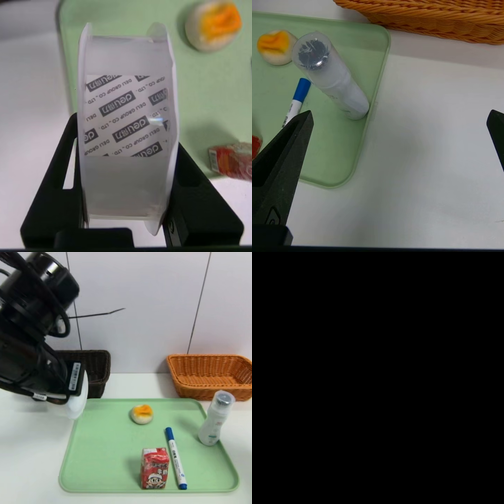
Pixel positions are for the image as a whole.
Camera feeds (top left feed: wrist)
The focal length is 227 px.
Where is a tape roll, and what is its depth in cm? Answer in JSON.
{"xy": [128, 115], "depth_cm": 8.1}
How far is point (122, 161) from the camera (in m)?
0.08
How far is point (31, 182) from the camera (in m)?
0.31
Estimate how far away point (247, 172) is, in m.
0.23
